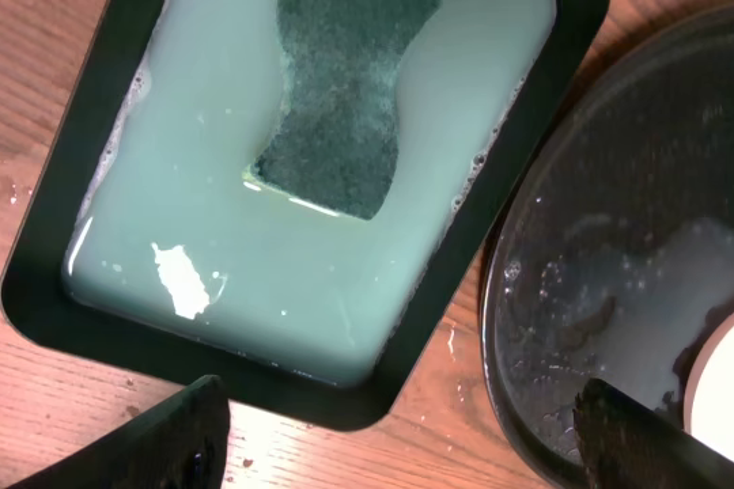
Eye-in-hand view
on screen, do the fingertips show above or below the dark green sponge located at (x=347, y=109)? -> Below.
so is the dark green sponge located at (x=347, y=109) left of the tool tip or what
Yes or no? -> Yes.
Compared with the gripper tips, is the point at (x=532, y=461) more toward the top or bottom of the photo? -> Bottom.
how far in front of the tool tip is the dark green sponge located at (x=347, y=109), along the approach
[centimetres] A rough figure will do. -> 16
